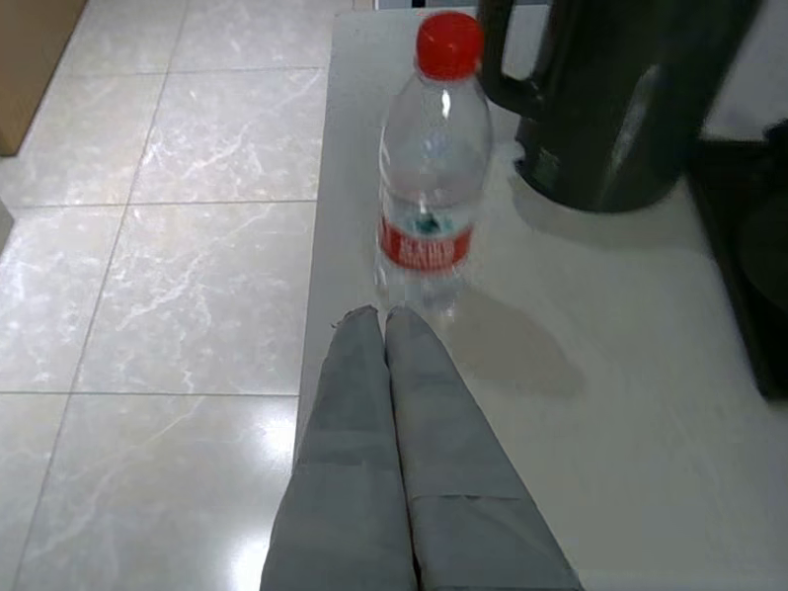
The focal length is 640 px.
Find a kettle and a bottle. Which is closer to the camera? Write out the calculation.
Kettle: at (617, 92), depth ≈ 43.4 cm
Bottle: at (437, 126), depth ≈ 34.6 cm
Compare the depths: 34.6 < 43.4
Answer: bottle
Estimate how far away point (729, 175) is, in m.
0.511
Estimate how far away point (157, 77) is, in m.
2.117
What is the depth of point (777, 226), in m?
0.467
